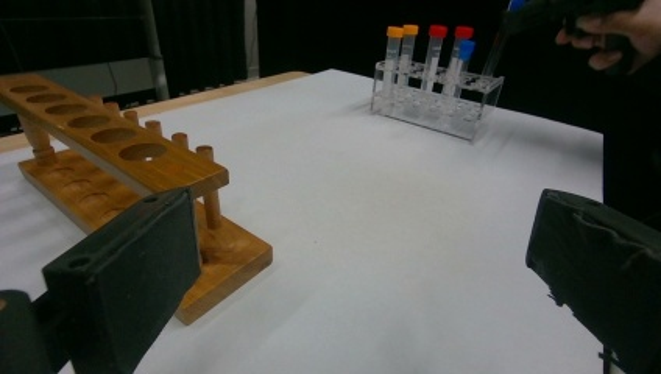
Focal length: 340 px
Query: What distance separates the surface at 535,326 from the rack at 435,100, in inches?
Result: Roughly 13.5 inches.
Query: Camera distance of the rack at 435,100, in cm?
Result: Roughly 47.3 centimetres from the viewpoint.
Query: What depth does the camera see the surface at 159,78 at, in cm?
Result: I'd say 166.5 centimetres.
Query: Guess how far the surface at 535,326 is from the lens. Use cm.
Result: Approximately 19.9 centimetres.
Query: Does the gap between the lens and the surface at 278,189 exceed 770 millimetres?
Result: No
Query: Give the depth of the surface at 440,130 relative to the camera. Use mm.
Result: It's about 459 millimetres away.
